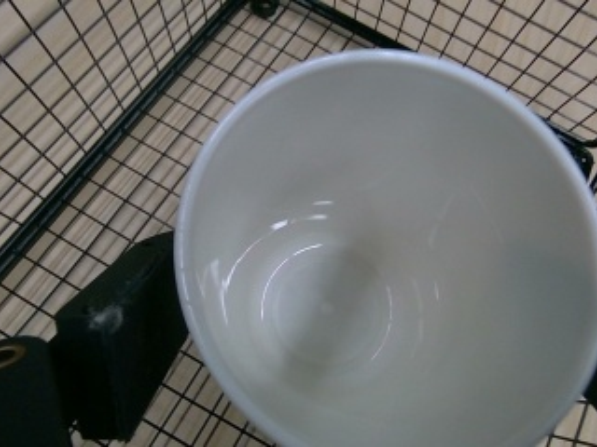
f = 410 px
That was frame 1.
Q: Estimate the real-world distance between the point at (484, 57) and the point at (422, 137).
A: 6.7 inches.
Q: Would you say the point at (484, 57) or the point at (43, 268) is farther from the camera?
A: The point at (484, 57).
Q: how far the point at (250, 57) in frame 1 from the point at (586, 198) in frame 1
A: 7.1 inches.
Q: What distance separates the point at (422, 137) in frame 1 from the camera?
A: 3.6 inches.
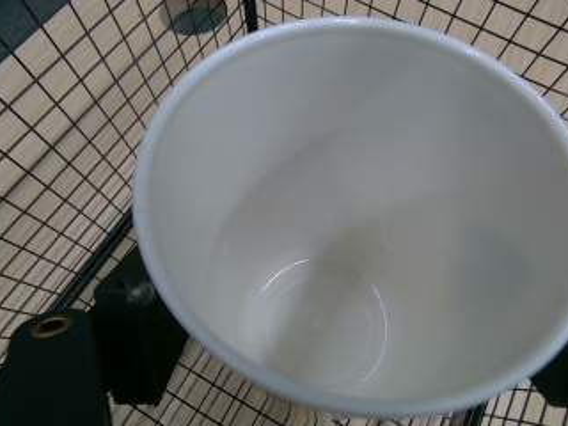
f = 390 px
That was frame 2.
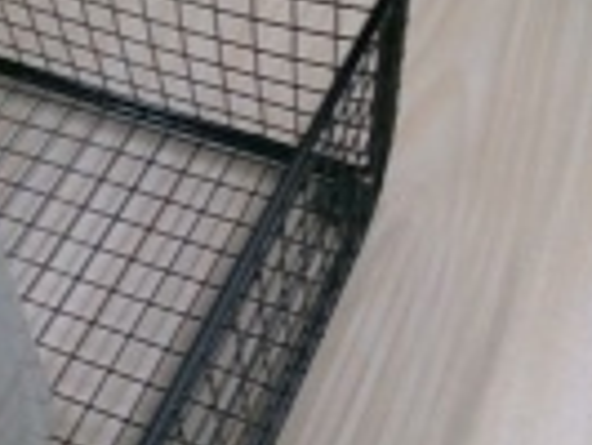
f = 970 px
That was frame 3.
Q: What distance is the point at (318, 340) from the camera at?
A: 12.1 inches.
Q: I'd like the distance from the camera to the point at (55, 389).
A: 11.4 inches.
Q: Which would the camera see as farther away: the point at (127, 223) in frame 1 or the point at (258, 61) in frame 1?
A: The point at (258, 61) in frame 1.
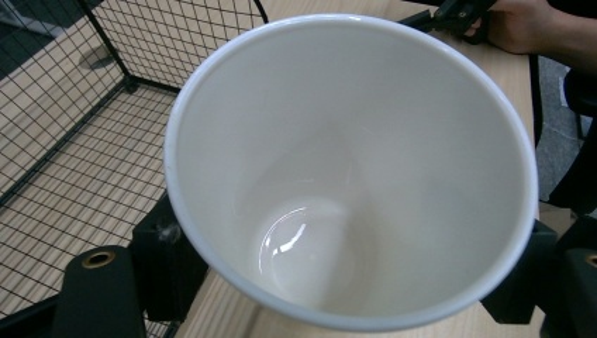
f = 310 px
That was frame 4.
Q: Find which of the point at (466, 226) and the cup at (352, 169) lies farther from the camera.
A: The cup at (352, 169).
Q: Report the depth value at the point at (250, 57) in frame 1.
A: 8.3 inches.
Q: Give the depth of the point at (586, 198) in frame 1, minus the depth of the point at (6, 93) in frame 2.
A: -7.6 inches.
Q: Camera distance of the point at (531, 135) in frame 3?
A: 14.1 inches.
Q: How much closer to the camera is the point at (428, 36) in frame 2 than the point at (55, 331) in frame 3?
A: 9.5 inches.
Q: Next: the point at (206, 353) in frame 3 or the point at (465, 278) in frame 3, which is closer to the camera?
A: The point at (206, 353) in frame 3.
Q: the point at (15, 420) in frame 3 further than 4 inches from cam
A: Yes.
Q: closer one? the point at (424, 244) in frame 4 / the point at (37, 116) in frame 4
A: The point at (424, 244) in frame 4.
